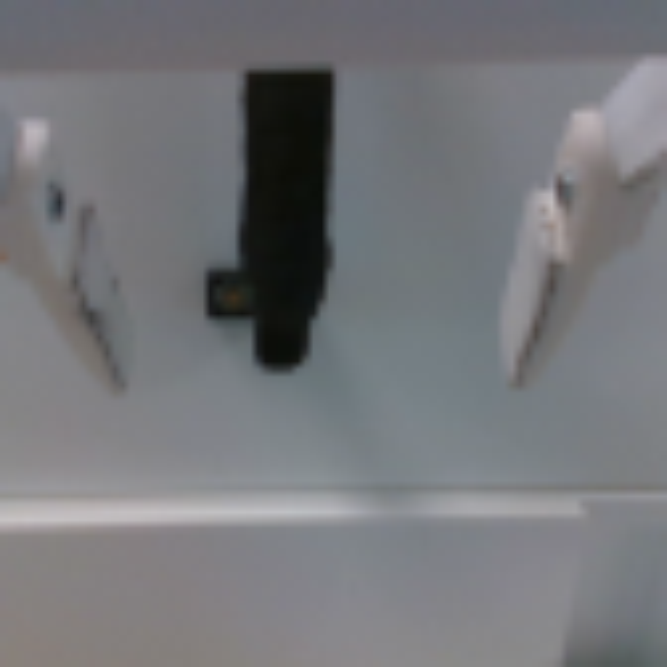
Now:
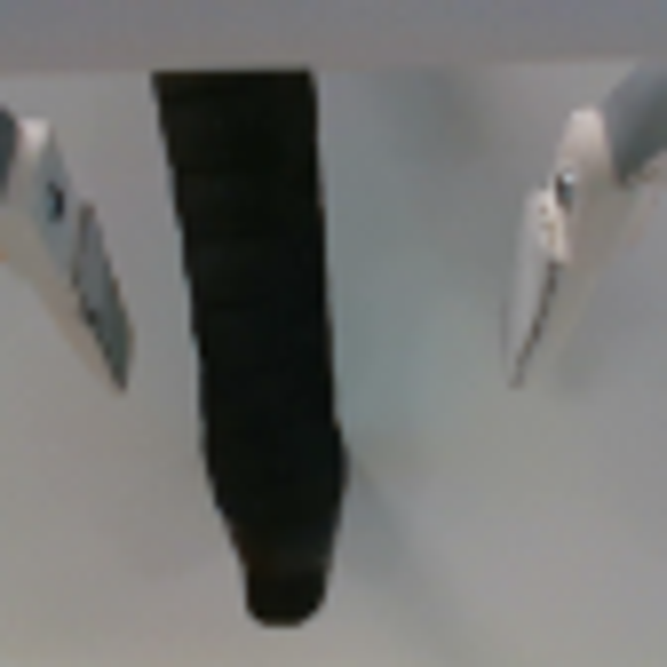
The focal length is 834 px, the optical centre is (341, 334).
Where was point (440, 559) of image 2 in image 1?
[360, 378]
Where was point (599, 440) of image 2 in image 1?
[472, 287]
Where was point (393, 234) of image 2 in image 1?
[342, 130]
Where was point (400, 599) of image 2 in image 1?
[329, 409]
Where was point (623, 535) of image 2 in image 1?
[484, 358]
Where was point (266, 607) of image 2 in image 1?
[270, 358]
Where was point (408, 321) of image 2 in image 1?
[349, 195]
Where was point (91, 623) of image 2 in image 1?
[88, 434]
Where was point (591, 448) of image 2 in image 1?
[466, 293]
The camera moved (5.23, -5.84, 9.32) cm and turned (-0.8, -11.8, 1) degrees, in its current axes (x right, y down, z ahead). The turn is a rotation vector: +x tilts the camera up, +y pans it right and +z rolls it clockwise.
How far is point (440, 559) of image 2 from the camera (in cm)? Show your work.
Same point in image 1: (360, 378)
Lens distortion: small
With the camera's turn undone = (360, 378) rotated by (0.8, 11.8, -1) degrees = (536, 365)
Shift in y = 365 - 559 = -194 px
Pixels from centre = 365 - 334 = 31 px
Depth = (focal length × move down - pixels from centre × move ahead) / shift = (834 × (-5.84) - 31 × 9.32) / (-194) = (-4870.56 - 288.92) / (-194) = -5159.48 / (-194) = 26.6 cm
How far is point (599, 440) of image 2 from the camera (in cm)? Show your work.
Same point in image 1: (472, 287)
Lens distortion: small
With the camera's turn undone = (472, 287) rotated by (0.8, 11.8, -1) degrees = (656, 268)
Shift in y = 268 - 440 = -172 px
Pixels from centre = 268 - 334 = -66 px
Depth = (focal length × move down - pixels from centre × move ahead) / shift = (834 × (-5.84) - (-66) × 9.32) / (-172) = (-4870.56 - (-615.12)) / (-172) = -4255.44 / (-172) = 24.7 cm
